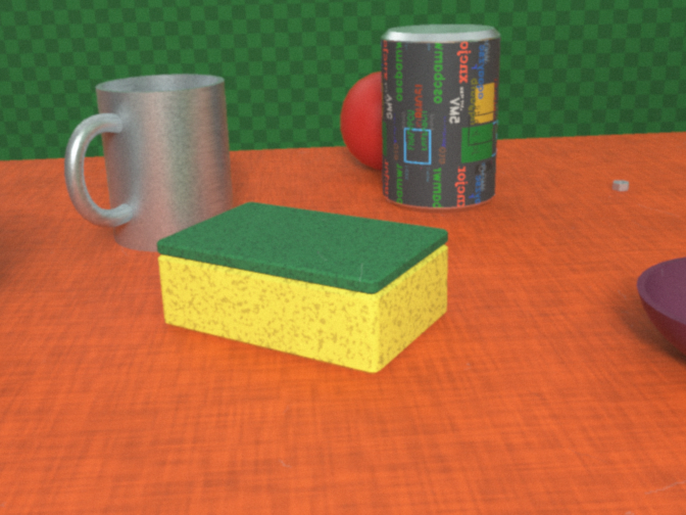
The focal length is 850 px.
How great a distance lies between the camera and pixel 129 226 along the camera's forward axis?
1.582 ft

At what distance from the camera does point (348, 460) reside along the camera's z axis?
10.97 inches

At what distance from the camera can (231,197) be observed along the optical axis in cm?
50.5

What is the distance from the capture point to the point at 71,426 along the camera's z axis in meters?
0.303

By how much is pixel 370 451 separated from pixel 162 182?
239 millimetres

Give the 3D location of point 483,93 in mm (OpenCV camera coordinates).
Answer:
(85, -99, 516)

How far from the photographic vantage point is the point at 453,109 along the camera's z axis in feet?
1.678

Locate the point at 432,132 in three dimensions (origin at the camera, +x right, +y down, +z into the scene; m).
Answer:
(0.054, -0.076, 0.517)

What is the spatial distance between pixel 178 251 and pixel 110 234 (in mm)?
166

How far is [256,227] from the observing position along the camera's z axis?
1.266 feet

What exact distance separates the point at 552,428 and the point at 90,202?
0.275 m

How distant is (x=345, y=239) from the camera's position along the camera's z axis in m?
0.366

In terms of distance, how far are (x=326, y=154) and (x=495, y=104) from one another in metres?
0.204

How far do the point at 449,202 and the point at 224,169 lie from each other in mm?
142

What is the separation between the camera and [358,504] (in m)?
0.256

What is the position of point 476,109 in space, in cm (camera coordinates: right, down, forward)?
(8.1, -8.9, 51.6)

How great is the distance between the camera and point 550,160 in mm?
661

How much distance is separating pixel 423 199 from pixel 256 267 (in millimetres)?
210
